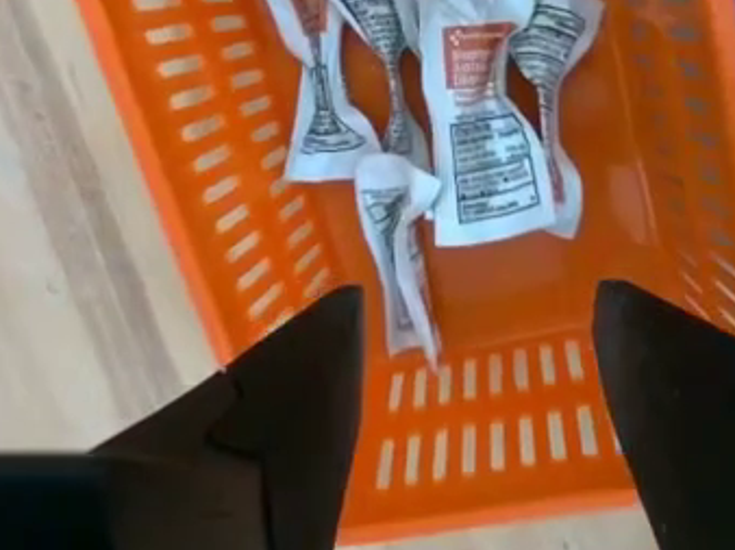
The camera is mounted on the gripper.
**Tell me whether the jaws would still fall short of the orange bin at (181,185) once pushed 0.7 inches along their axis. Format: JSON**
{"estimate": true}

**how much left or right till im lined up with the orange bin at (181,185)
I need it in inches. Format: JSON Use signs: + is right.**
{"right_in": -2.2}

